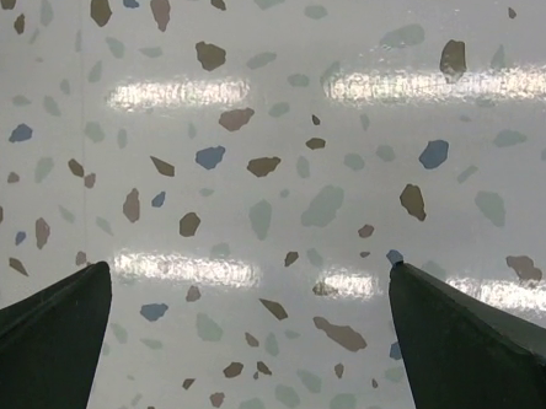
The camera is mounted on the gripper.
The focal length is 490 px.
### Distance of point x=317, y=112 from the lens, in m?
It's roughly 0.259 meters from the lens.

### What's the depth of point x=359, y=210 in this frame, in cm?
Around 25.8 centimeters.

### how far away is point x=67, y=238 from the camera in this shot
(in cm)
30.8 centimeters from the camera.

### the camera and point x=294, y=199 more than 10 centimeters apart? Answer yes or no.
yes

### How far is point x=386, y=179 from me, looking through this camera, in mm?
Roughly 253 millimeters.

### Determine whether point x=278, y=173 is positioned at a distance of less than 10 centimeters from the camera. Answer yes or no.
no

